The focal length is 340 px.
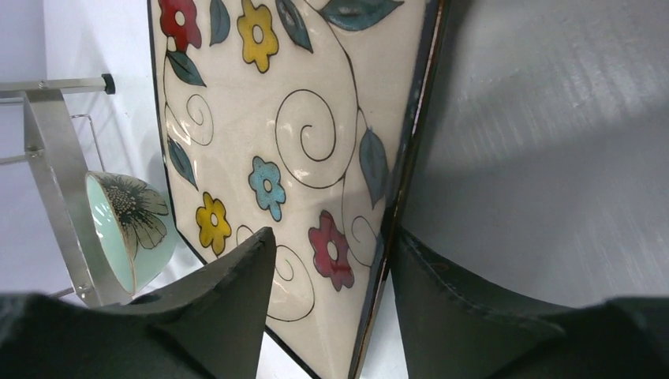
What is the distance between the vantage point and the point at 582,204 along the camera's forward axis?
9.7 centimetres

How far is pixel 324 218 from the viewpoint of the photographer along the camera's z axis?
165mm

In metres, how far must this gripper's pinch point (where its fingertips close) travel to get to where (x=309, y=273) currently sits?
0.048

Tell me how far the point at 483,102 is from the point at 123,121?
42.2 cm

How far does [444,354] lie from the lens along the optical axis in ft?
0.254

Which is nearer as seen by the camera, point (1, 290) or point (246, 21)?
point (246, 21)

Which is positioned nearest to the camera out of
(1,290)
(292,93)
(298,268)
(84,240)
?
(292,93)

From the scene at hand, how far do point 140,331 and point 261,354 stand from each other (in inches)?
10.64

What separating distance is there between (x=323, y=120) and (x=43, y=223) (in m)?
0.848

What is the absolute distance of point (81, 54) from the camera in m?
0.455

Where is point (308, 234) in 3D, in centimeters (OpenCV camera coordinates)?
(-1.4, 2.2, 17.9)

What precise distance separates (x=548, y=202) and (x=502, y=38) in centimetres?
5.1

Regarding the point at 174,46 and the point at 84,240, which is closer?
the point at 174,46

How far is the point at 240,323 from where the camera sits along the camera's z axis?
0.309 feet

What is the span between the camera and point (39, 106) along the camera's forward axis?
14.05 inches

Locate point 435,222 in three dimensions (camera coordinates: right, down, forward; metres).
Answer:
(0.039, 0.012, 0.133)

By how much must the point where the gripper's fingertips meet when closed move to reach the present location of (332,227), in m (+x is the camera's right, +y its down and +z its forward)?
(0.000, -0.001, 0.013)

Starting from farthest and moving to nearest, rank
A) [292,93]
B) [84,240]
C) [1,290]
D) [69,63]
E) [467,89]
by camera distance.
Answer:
[1,290] > [69,63] > [84,240] > [292,93] > [467,89]

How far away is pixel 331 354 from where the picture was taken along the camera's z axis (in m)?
0.182

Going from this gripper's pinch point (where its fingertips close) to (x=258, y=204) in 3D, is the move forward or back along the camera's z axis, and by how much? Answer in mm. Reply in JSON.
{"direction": "forward", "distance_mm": 57}

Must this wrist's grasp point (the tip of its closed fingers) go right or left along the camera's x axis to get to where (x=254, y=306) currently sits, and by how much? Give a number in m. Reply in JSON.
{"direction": "left", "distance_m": 0.025}

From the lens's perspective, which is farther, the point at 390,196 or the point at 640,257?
the point at 390,196

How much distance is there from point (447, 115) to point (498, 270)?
0.188 feet

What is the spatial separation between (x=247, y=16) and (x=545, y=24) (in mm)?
132

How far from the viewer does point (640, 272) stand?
0.302 ft

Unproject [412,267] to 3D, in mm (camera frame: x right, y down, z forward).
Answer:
(25, 24, 107)

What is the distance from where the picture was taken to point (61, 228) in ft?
2.099
